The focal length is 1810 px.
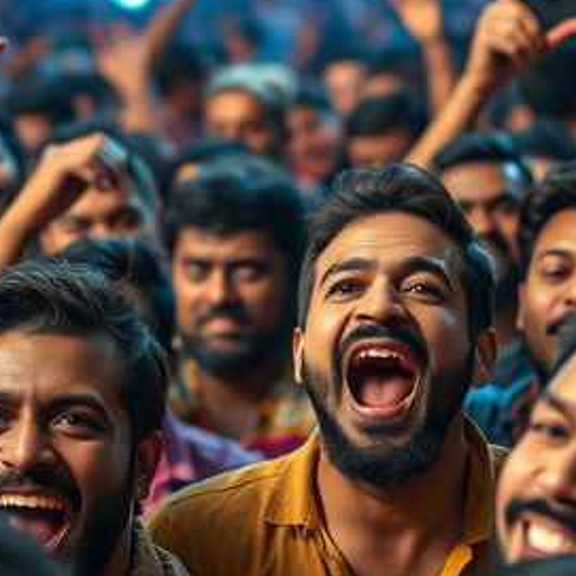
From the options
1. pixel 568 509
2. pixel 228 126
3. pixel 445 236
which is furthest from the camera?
pixel 228 126

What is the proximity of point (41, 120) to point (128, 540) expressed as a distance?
5.04m

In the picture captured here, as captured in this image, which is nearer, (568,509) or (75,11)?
(568,509)

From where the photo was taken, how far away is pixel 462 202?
16.3 feet

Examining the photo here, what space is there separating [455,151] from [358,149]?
5.84 ft

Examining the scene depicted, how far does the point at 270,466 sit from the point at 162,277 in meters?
1.18

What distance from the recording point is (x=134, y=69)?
8.18m

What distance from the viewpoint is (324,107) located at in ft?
25.7

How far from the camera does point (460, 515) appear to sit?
3.33 meters

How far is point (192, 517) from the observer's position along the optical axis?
3.29 metres

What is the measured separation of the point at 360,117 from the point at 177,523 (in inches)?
145

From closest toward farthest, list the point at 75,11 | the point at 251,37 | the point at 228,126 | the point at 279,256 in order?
the point at 279,256 < the point at 228,126 < the point at 251,37 < the point at 75,11

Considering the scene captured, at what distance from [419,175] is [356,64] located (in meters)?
6.39

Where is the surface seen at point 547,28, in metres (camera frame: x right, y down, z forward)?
(0.71, -0.71, 4.96)

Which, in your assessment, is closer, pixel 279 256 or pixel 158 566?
pixel 158 566

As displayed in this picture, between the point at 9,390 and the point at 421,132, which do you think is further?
the point at 421,132

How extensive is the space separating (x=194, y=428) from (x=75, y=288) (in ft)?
5.00

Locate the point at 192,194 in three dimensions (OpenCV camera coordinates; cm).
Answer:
(-25, -25, 482)

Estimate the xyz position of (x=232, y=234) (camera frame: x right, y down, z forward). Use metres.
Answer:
(-0.14, -0.14, 4.78)

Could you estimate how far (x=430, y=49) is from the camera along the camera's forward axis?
6.79m

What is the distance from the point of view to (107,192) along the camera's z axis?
16.3ft

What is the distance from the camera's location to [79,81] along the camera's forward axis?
30.5 feet

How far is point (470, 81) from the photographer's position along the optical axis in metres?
4.95
